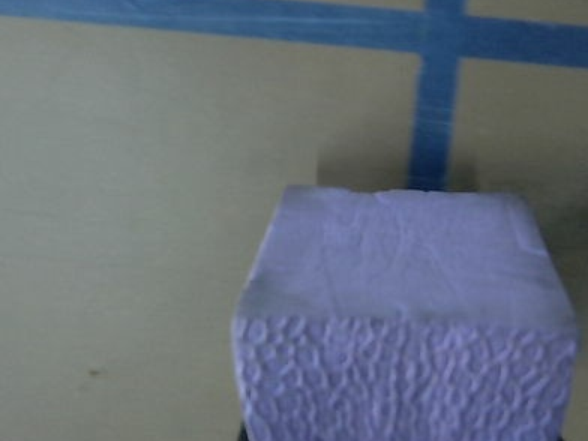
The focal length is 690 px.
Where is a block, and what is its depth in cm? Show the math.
Pixel: (404, 336)
Endpoints: (234, 366), (573, 366)
Apparent size = 573 - 234 = 339 px
Actual size ~ 5.9 cm
Distance = focal length * actual size / apparent size = 690 * 5.9 / 339 = 12.0 cm
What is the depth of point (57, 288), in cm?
20.4
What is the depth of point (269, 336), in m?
0.120
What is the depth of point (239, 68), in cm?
17.7
